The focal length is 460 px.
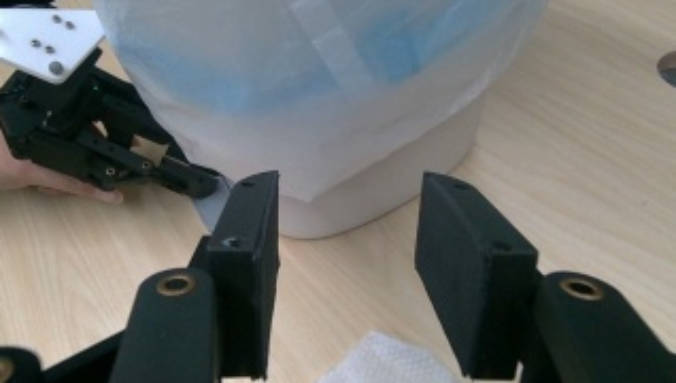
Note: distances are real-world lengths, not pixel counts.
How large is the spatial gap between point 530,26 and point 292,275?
0.619 ft

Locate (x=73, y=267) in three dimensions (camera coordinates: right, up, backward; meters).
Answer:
(-0.185, -0.053, -0.310)

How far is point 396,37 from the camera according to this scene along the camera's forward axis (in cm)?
16.0

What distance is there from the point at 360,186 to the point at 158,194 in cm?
16.5

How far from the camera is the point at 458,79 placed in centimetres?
19.6

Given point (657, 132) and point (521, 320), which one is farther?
point (657, 132)

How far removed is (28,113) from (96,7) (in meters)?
0.12

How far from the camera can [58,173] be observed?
0.29m

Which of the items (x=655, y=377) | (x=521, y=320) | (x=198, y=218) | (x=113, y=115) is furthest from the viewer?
(x=198, y=218)

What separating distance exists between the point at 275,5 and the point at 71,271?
0.26 m

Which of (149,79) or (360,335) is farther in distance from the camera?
(360,335)

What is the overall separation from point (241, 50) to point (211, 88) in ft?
0.09

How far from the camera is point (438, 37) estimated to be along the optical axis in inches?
6.61

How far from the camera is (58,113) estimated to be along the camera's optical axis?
0.861 ft

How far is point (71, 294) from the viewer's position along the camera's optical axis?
0.978 feet

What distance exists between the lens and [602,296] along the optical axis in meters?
0.07

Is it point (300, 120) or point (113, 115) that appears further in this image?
point (113, 115)

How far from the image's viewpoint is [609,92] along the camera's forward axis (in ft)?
1.15

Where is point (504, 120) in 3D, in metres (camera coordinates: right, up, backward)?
(0.121, 0.052, -0.344)

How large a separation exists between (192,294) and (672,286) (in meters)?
0.29

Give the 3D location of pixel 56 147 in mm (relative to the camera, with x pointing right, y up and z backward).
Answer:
(-168, 26, -262)

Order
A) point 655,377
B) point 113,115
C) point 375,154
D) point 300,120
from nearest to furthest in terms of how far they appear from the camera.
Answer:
point 655,377 → point 300,120 → point 375,154 → point 113,115

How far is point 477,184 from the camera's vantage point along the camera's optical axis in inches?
12.44
